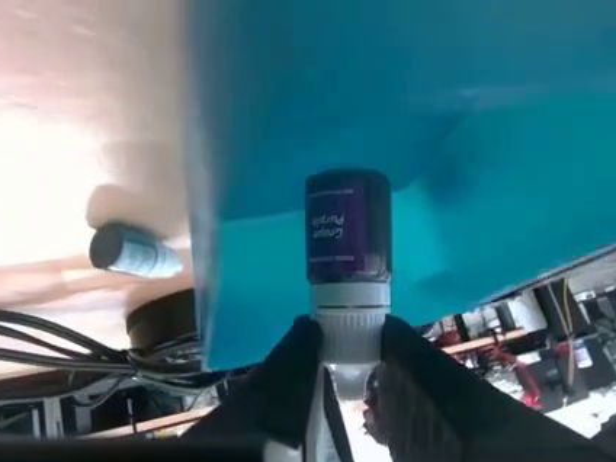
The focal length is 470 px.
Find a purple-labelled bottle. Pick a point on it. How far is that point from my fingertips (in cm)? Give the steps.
Where the fingertips would meet: pixel (338, 342), depth ~ 10.9 cm
Purple-labelled bottle: pixel (346, 191), depth ~ 9.9 cm
Ahead = object depth - fingertip depth = 9.9 - 10.9 = -1.0 cm
Right of the fingertips ~ 0.1 cm
Down from the fingertips ~ -3.3 cm
Straight-line distance = sqrt(ahead**2 + right**2 + down**2) = sqrt((-1.0)**2 + 0.1**2 + (-3.3)**2) = 3.4 cm
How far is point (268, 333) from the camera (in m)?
0.198
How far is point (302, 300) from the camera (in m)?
0.210
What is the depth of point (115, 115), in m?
0.133
